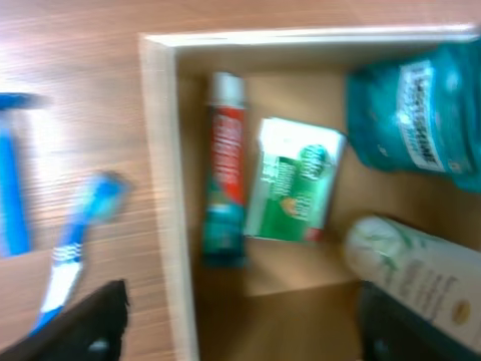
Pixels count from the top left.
(1) To turn away from the blue bottle located at (456, 109), should the wrist camera pan right or left?
Solution: left
(2) If the toothpaste tube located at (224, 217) and the green soap pack traded places, would the toothpaste tube then be on the left or right of the green soap pack in the photo?
Solution: right
(3) If the blue bottle located at (456, 109) must leave the photo by the nearest side, which way does it travel, right or left?
Solution: right
(4) For a person standing opposite the camera and facing it, which side of the toothpaste tube is the green soap pack on from their point of view, left or right?
Solution: left
(5) After a quarter turn clockwise of the image, which of the blue bottle located at (456, 109) or the toothpaste tube lies closer to the right edge?
Solution: the blue bottle
